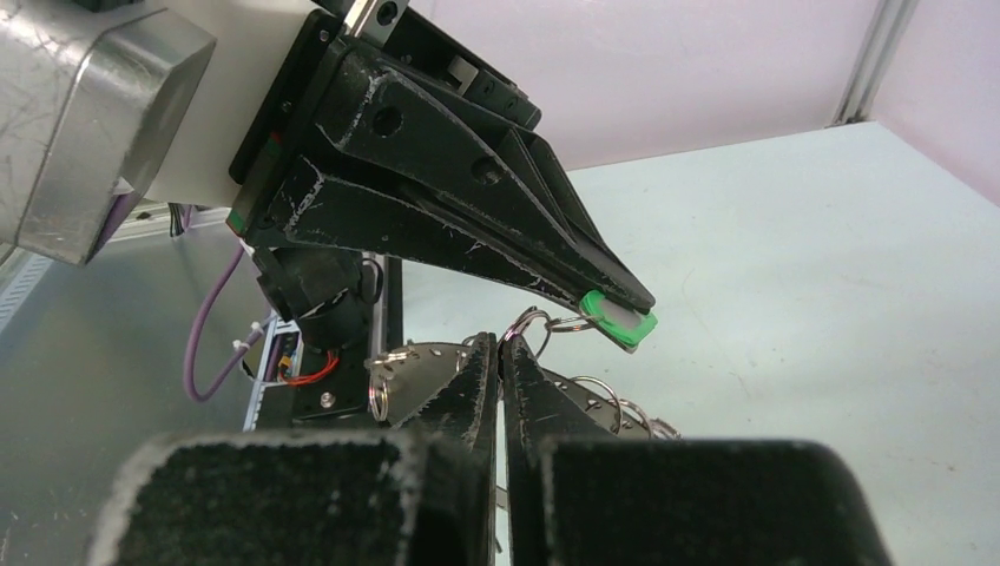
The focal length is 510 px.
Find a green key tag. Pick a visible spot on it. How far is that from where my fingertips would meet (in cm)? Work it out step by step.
Where the fingertips would meet: pixel (502, 343), depth ≈ 14.9 cm
Green key tag: pixel (626, 324), depth ≈ 16.2 cm
Forward = object depth - fingertip depth = 16.2 - 14.9 = 1.3 cm
Right of the fingertips ≈ 4.0 cm
Down from the fingertips ≈ -0.4 cm
Total distance = sqrt(forward^2 + right^2 + down^2) = sqrt(1.3^2 + 4.0^2 + (-0.4)^2) = 4.2 cm
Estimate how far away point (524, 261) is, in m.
0.156
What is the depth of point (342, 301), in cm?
48.6
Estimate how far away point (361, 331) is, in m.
0.525
